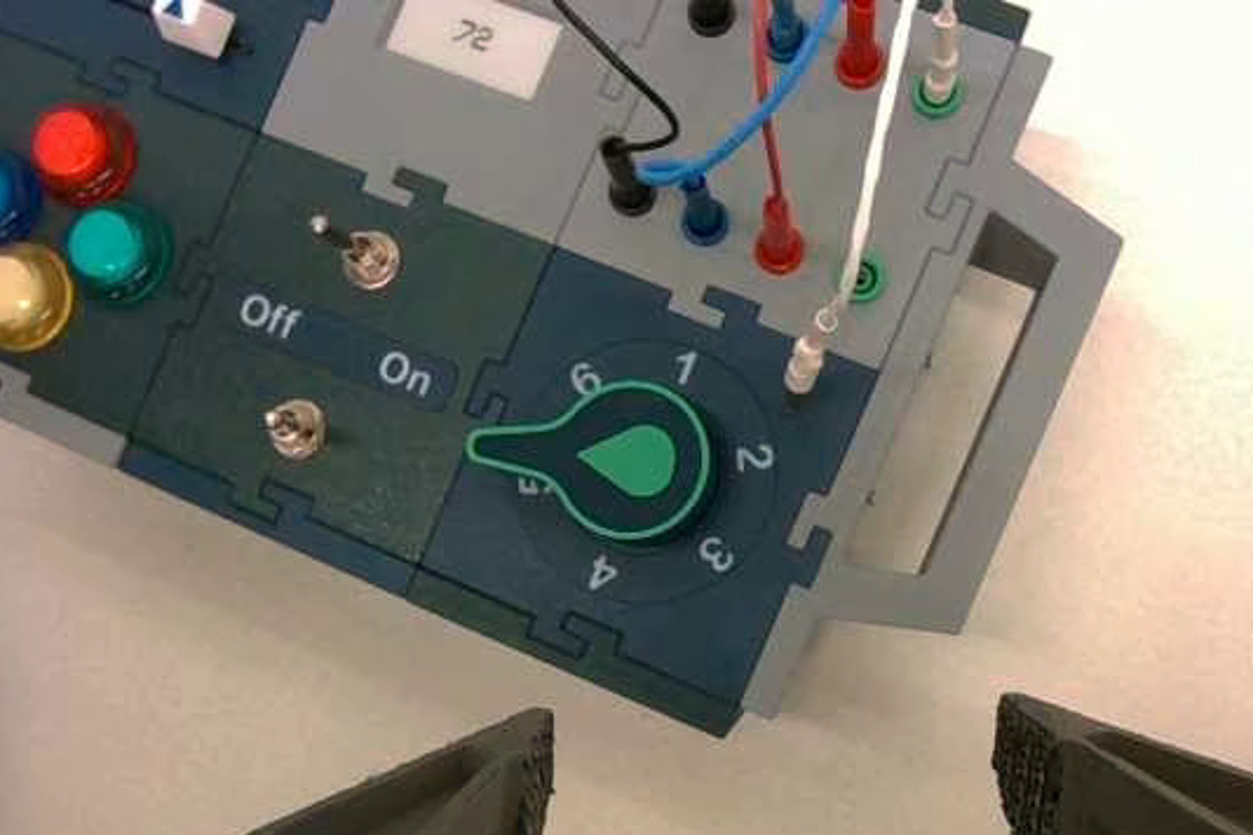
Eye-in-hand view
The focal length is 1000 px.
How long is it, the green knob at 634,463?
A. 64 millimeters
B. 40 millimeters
A.
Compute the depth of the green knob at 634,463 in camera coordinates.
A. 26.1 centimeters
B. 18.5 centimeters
A.
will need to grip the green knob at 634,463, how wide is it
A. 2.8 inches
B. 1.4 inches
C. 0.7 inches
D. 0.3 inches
B.
